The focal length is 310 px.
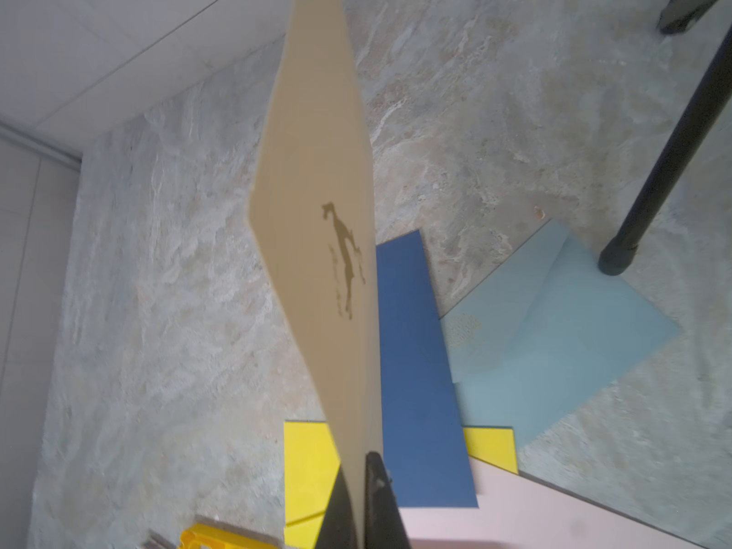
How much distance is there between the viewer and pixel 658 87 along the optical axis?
255 mm

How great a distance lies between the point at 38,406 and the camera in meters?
0.542

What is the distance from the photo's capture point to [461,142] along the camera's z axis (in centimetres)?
31.1

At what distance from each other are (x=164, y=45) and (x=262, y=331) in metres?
0.413

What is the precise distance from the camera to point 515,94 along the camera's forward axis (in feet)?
0.983

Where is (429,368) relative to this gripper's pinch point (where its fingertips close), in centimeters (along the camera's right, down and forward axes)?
(5.9, 2.5, 18.2)

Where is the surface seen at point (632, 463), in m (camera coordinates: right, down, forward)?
(0.186, 0.123, 0.212)

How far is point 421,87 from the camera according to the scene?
343mm

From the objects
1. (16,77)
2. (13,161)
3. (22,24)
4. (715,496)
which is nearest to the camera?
(715,496)

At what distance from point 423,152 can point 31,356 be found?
29.96 inches

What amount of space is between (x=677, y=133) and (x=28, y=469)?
932 mm

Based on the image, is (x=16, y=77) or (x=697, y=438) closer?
(x=697, y=438)

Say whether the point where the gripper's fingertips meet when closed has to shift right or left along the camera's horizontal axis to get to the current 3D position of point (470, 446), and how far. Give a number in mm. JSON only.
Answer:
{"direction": "right", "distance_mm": 88}

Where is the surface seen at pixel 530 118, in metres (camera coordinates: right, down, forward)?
(0.148, -0.130, 0.290)

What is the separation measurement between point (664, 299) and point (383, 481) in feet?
0.849

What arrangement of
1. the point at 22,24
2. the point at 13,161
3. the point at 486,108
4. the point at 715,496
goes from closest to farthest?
the point at 715,496 < the point at 486,108 < the point at 22,24 < the point at 13,161

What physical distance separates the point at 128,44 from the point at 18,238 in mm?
407

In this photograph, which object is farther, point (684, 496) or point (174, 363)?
point (174, 363)

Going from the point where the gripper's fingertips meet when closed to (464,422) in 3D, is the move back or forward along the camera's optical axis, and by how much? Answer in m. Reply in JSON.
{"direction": "forward", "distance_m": 0.166}

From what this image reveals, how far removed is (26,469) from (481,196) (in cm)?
84.4

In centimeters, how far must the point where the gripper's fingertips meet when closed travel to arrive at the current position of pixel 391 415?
19.6

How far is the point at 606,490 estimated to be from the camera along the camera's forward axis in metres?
0.214

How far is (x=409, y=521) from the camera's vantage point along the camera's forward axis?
25.7 centimetres

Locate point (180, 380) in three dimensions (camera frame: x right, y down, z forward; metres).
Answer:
(-0.251, 0.134, 0.401)

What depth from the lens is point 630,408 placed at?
21.9 centimetres

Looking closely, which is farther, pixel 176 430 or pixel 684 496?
pixel 176 430

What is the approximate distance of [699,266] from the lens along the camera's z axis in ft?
0.728
